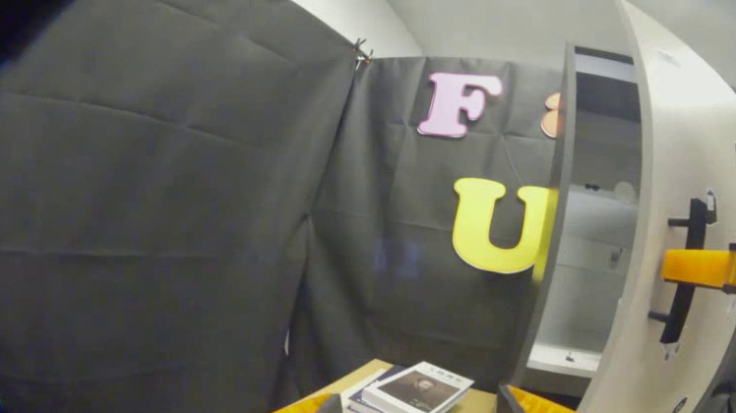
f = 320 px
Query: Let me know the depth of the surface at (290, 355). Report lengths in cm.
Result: 108.0
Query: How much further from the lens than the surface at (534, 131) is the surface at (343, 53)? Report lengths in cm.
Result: 34.4
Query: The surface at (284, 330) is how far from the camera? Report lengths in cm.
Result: 102.2
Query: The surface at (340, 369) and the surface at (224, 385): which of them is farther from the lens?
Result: surface at (340, 369)
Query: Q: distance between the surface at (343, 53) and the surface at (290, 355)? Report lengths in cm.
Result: 148.2
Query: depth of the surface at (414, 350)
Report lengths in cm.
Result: 93.5
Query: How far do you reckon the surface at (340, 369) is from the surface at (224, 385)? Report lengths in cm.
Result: 43.3
